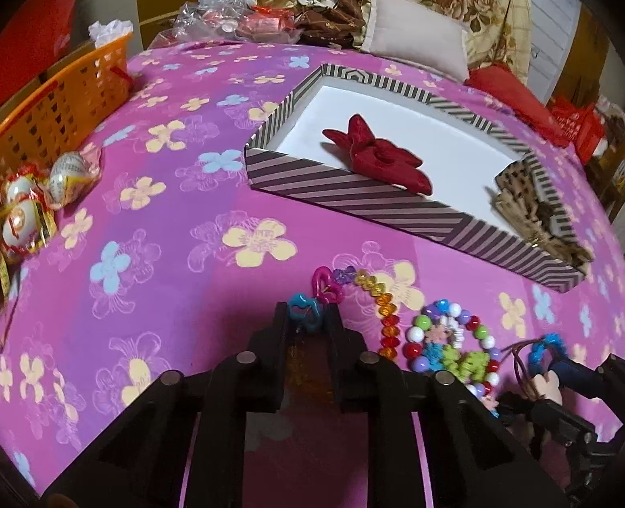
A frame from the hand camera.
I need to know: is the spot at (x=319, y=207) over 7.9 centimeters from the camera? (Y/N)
Y

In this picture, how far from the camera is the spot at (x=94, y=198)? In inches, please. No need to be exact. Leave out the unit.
6

